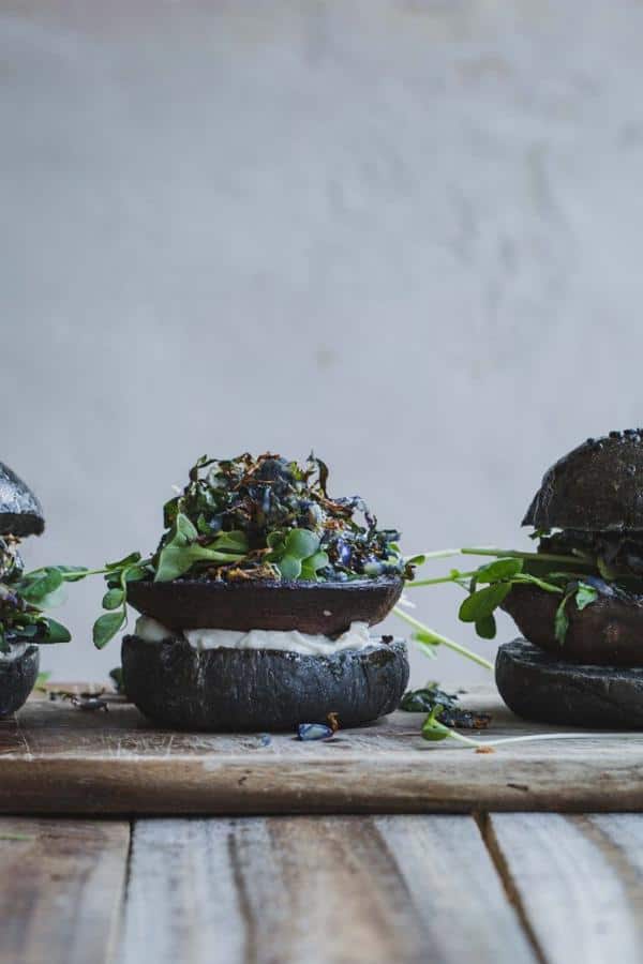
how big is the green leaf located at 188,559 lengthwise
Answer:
Roughly 31mm.
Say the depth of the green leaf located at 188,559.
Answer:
Roughly 662mm.
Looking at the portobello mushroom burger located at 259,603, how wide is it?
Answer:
Roughly 113mm.
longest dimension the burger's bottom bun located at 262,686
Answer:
Roughly 98mm.
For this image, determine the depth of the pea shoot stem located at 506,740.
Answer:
Roughly 626mm.
